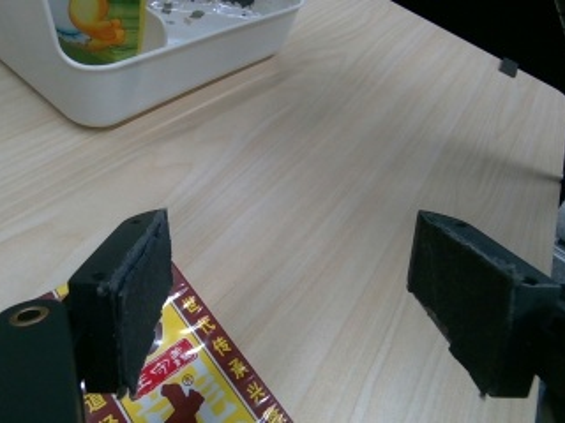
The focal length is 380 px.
Input: i need the depth for the surface at (558, 189)
[A] 35.4 cm [B] 16.3 cm
Output: A
Input: Please give distance of the tub at (149, 83) from the packet at (191, 378).
[A] 11.7 cm [B] 17.6 cm
Output: B
Input: Length of the straight line joining the surface at (232, 325) and the surface at (495, 96)?
[A] 67.9 cm [B] 24.5 cm [C] 40.8 cm [D] 113.1 cm
Output: C
